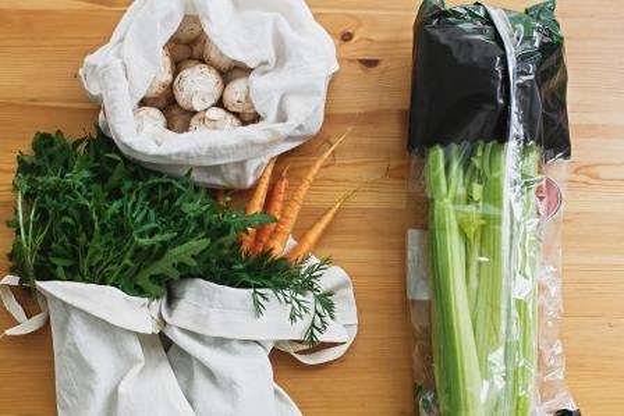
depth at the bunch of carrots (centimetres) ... 112.4
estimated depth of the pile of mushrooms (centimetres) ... 110.3
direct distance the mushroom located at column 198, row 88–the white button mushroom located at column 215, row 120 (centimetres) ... 3.4
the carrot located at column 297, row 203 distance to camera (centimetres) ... 112.6
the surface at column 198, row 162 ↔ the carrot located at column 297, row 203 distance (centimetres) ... 10.5
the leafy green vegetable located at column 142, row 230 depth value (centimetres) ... 104.2
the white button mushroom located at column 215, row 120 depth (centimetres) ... 110.4
